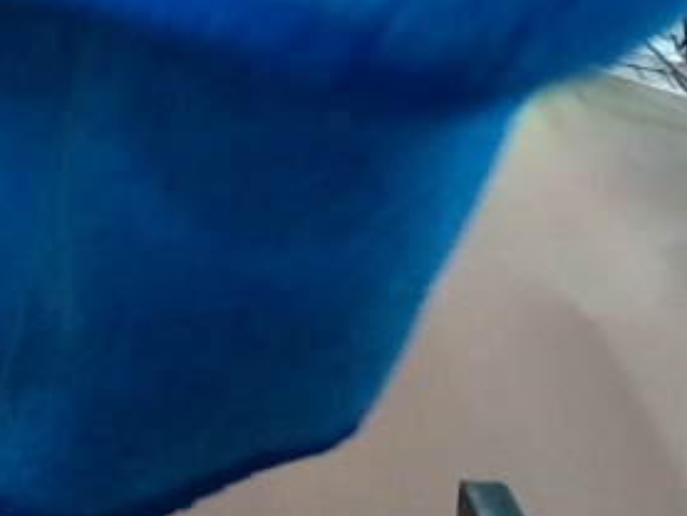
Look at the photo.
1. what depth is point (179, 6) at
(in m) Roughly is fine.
0.12
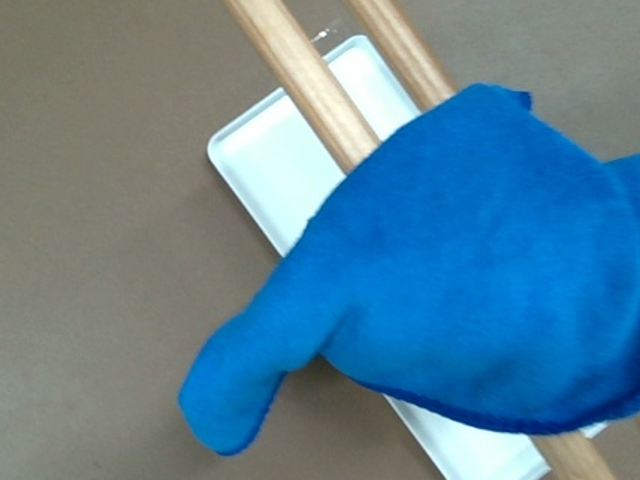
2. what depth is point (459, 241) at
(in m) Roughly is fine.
0.15
